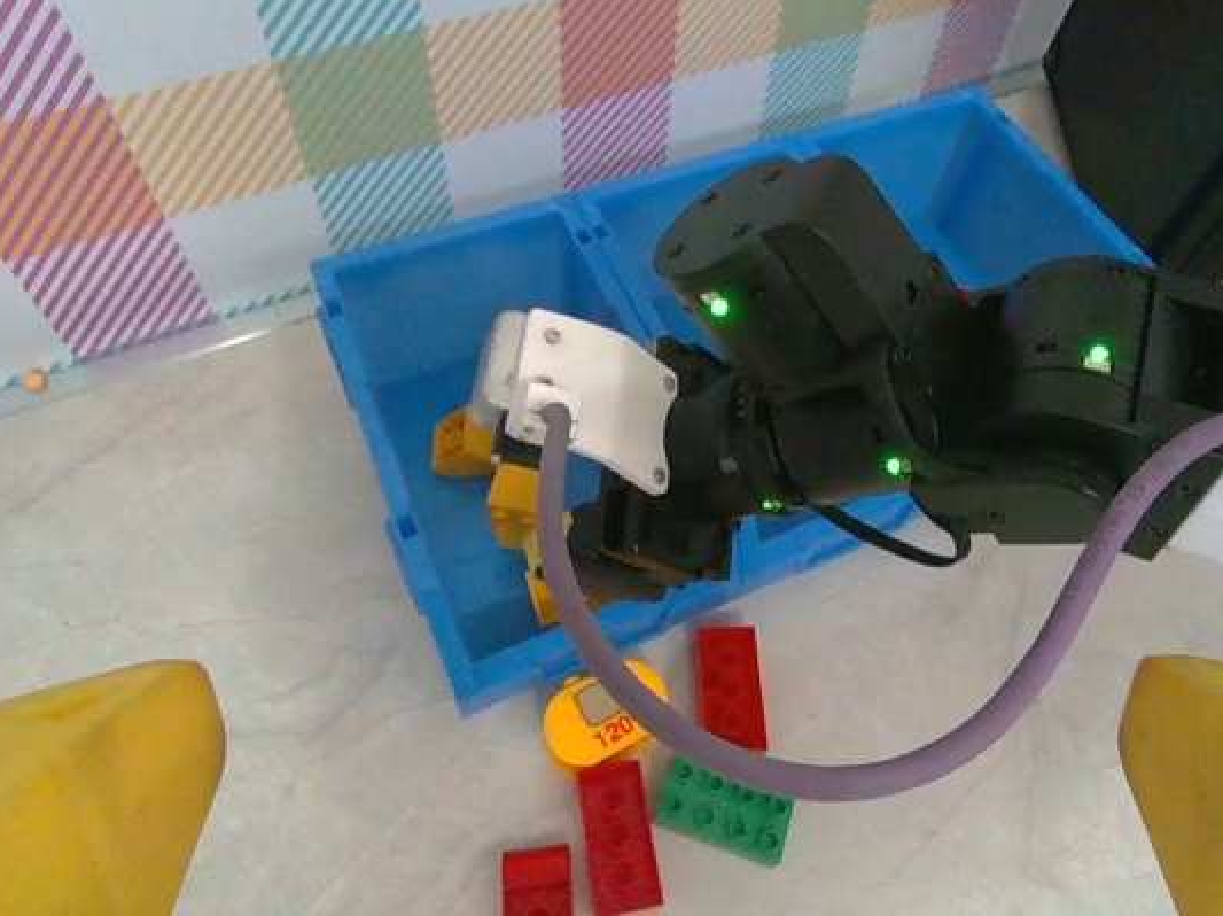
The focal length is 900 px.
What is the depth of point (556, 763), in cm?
44.9
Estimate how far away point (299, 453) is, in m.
0.548
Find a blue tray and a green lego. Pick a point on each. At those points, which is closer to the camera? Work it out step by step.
Blue tray: pixel (407, 308), depth ≈ 53.6 cm
Green lego: pixel (737, 818), depth ≈ 42.9 cm
Depths: 42.9 < 53.6
Closer: green lego
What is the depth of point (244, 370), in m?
0.578
